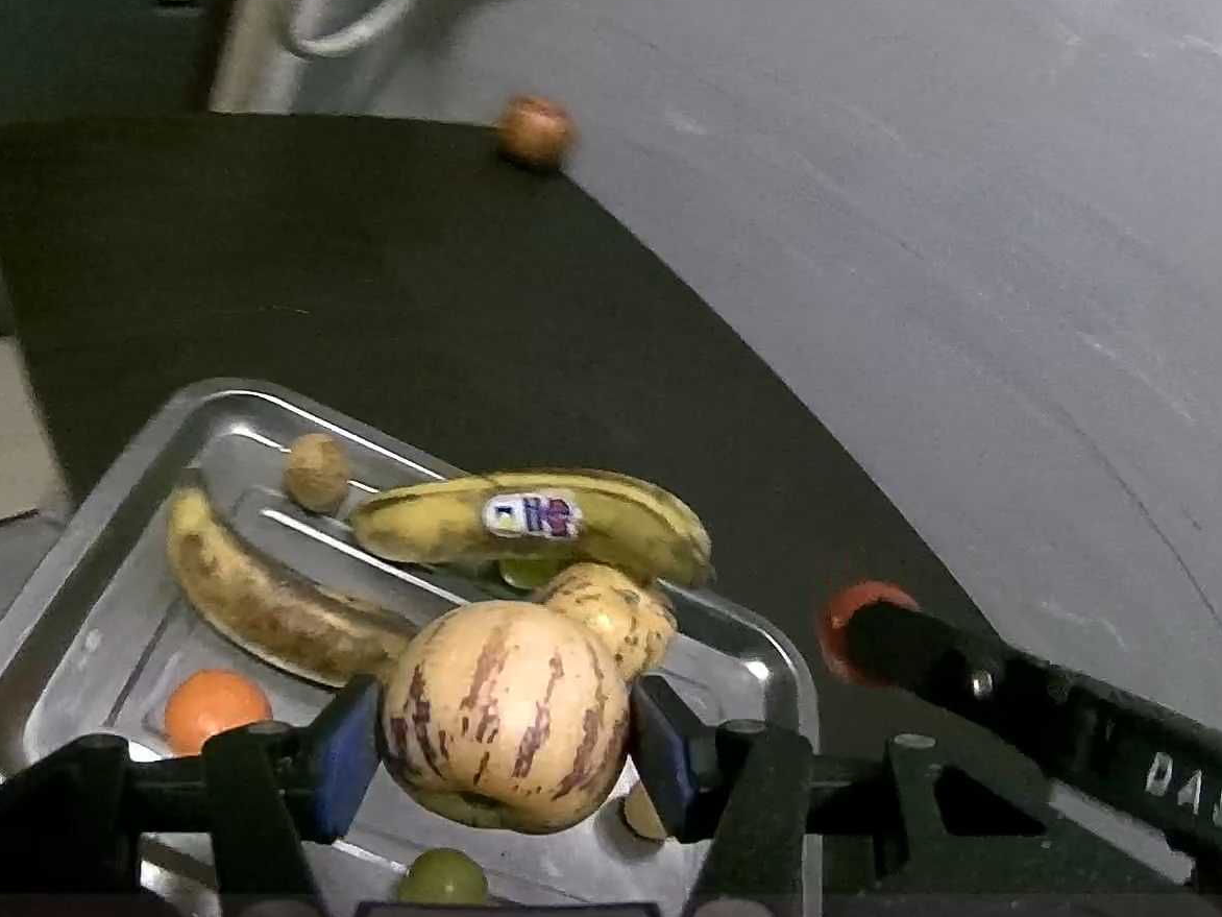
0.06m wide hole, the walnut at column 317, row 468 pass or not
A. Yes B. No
A. Yes
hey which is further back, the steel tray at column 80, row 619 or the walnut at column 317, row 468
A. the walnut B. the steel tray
A. the walnut
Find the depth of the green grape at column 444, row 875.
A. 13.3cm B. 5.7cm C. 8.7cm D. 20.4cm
D. 20.4cm
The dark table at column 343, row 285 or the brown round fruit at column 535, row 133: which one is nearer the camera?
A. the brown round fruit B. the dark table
B. the dark table
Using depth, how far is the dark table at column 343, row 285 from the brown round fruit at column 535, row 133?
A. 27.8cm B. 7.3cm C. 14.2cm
A. 27.8cm
